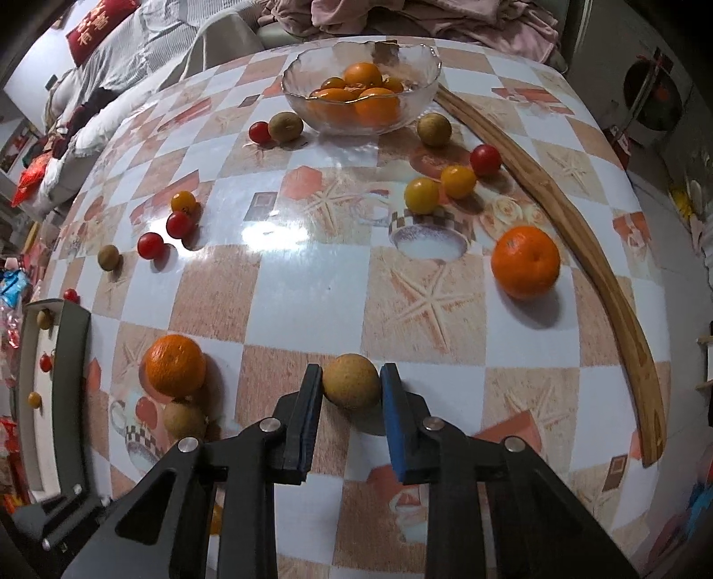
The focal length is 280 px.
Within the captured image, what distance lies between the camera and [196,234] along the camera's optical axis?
177 millimetres

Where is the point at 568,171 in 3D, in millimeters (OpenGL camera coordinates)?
(179, 108, -151)

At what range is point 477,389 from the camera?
12.3 centimetres

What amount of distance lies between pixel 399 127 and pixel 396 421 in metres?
0.186

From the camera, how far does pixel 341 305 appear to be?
0.479ft

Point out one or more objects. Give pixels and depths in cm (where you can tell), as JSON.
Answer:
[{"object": "brown longan", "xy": [352, 387], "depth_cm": 10.9}, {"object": "glass bowl", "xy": [421, 102]}, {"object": "curved wooden strip", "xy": [578, 241], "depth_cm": 12.4}]

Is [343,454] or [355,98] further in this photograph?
[355,98]

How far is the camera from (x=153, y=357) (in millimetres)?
119

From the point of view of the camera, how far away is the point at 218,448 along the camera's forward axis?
6.9 cm

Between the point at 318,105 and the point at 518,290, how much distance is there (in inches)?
6.31

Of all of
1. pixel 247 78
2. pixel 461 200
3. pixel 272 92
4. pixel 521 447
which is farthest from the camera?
pixel 247 78

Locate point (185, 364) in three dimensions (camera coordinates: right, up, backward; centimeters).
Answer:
(-8.7, -3.2, -12.3)

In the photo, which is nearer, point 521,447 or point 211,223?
point 521,447

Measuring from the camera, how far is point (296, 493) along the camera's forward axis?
0.119m

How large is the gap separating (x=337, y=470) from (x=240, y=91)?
389mm

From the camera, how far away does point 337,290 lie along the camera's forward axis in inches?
5.85

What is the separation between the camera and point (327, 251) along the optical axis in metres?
0.156

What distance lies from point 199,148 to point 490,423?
32.5 centimetres
